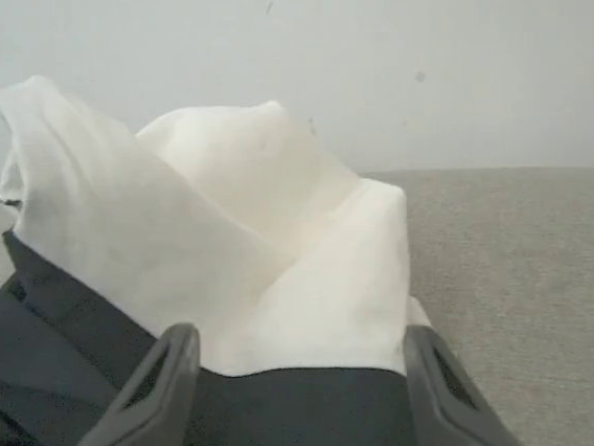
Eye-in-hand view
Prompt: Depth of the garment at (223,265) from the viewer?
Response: I'd say 20 centimetres.

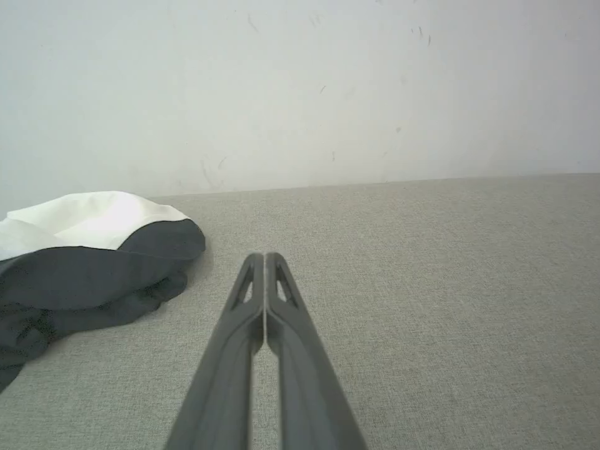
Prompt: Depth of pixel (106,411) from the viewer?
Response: I'd say 21 centimetres.

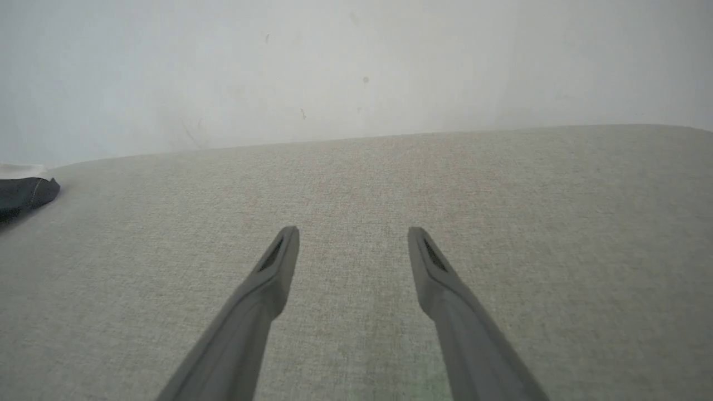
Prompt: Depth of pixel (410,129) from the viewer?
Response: I'd say 48 centimetres.

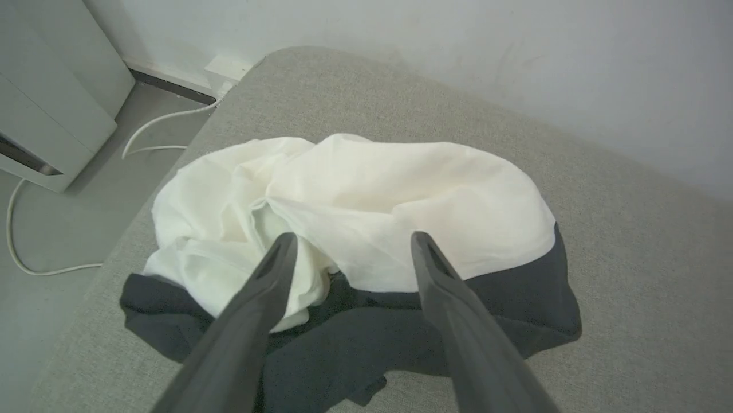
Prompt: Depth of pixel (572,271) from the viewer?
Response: I'd say 23 centimetres.

